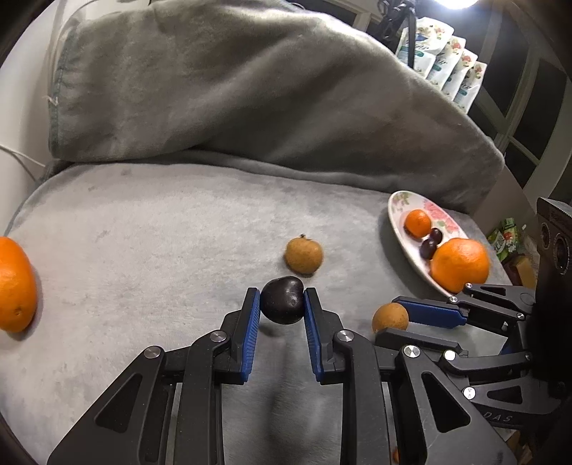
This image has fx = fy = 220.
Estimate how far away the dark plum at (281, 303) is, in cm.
12.2
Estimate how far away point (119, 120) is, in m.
0.17
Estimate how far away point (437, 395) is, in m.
0.05
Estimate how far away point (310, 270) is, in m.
0.16
